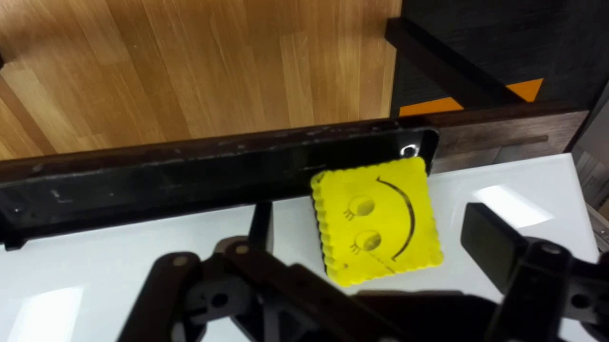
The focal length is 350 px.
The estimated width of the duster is 2.0 in.
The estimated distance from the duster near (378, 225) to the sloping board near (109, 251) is 4.9 in.
